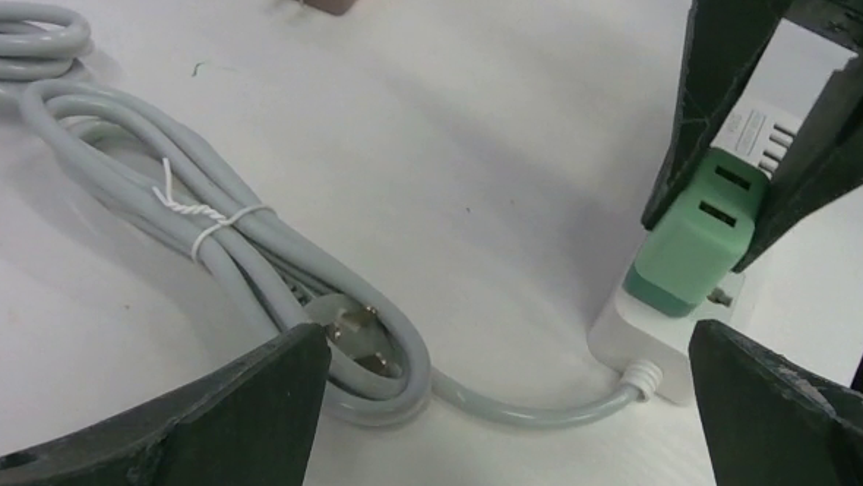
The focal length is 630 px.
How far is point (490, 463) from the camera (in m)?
0.213
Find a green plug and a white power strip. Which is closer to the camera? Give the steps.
Green plug: at (695, 248), depth ≈ 19.3 cm
White power strip: at (634, 334), depth ≈ 22.2 cm
Compare the depths: 19.3 < 22.2
Closer: green plug
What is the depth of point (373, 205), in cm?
26.1
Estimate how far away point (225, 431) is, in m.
0.096
